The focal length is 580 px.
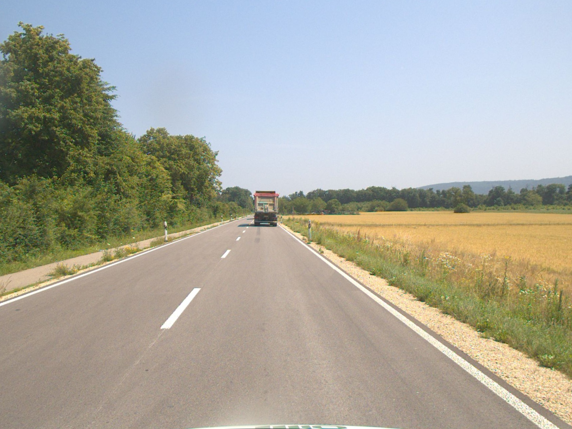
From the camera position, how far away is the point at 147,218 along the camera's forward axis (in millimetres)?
47280

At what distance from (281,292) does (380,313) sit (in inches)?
103

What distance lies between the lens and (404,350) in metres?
6.65

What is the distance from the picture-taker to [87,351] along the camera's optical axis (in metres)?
6.37

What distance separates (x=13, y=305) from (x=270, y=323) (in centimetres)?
506

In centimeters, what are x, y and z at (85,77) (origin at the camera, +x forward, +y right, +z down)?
(3346, -1176, -763)

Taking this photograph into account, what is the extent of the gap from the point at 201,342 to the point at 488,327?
4.17 meters

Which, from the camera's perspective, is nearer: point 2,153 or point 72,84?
point 2,153

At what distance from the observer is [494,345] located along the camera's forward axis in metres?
7.28

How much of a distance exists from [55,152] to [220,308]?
28488 millimetres

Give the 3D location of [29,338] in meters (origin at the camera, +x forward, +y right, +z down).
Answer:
(7.38, -3.31, 1.53)

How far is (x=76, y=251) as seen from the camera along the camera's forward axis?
27430mm

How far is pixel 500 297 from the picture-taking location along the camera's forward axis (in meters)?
11.0

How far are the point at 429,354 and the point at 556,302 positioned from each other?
12.0ft

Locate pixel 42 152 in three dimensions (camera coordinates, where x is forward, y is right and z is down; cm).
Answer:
(3392, -1447, -351)

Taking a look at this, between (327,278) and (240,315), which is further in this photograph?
(327,278)

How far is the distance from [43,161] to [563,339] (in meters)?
31.6

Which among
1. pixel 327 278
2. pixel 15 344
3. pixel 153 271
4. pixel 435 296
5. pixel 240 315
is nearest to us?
pixel 15 344

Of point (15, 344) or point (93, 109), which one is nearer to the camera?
point (15, 344)

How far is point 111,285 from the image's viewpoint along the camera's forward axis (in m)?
12.6

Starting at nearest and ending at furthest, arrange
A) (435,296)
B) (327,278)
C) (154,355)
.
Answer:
1. (154,355)
2. (435,296)
3. (327,278)

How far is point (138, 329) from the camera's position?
7.64 m

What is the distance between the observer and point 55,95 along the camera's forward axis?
32.5m
